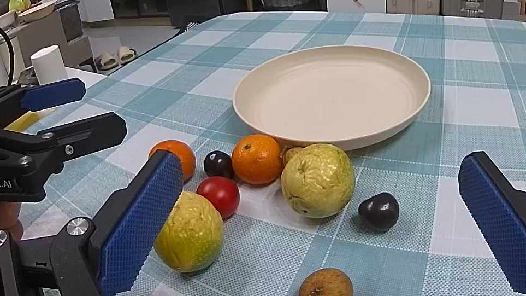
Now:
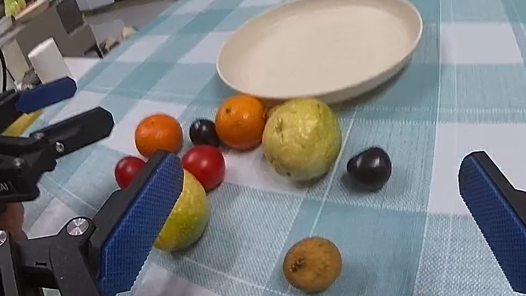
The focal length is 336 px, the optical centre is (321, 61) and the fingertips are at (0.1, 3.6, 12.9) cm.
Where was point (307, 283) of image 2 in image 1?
out of view
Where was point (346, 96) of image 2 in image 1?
[358, 145]
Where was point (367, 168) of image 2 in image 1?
[377, 211]
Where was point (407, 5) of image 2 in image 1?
[416, 65]
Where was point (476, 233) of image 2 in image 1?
[472, 272]
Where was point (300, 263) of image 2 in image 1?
[318, 290]
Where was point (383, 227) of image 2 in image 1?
[389, 265]
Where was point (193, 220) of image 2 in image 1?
[212, 246]
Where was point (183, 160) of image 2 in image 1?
[199, 187]
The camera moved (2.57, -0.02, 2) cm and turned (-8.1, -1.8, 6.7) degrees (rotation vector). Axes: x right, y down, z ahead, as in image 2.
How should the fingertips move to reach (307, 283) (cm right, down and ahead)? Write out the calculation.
Match in image 1: out of view, so can't triangulate
Depth by eye ≈ 13.5 cm
Right of the camera ≈ -0.6 cm
Down from the camera ≈ 10.6 cm
From the fingertips = (right, down, depth) − fingertips = (-0.6, 10.6, 13.5) − (0.1, 3.6, 12.9) = (-0.7, 7.0, 0.6) cm
Between the fingers? no
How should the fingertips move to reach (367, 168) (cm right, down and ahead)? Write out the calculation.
Match in image 1: (377, 211)
Lens distortion: too large to triangulate
Depth by eye ≈ 18.9 cm
Right of the camera ≈ 2.7 cm
Down from the camera ≈ 6.2 cm
From the fingertips = (right, down, depth) − fingertips = (2.7, 6.2, 18.9) − (0.1, 3.6, 12.9) = (2.6, 2.6, 6.0) cm
Between the fingers? no
